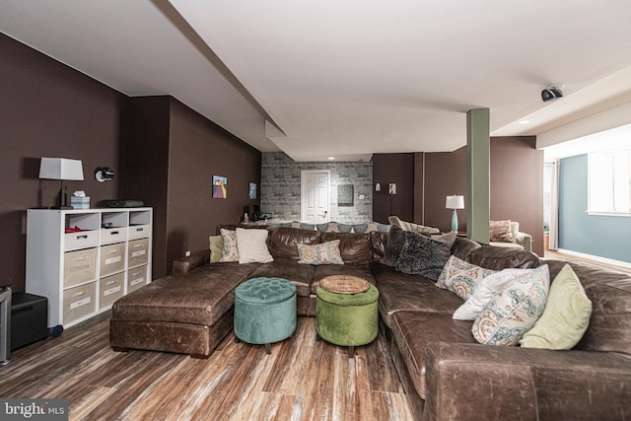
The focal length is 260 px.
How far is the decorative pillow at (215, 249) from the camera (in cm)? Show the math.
Opposite edges: (215, 235), (217, 262)
Real span ~ 34.6 cm
Span in pixels = sqrt((217 - 215)**2 + (262 - 235)**2) = 27 px
Distance = focal length * real span / span in pixels = 260 * 34.6 / 27 = 333.2 cm
